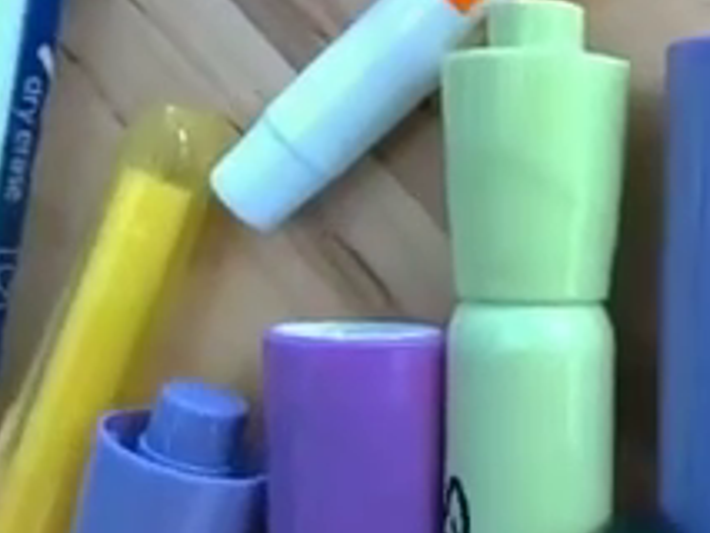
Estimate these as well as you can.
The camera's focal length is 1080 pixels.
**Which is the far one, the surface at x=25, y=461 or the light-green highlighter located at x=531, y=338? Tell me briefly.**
Looks like the surface at x=25, y=461.

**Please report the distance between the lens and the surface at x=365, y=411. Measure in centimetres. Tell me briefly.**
Close to 8.4 centimeters.

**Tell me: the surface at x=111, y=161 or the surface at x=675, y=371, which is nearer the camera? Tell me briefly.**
The surface at x=675, y=371 is closer to the camera.

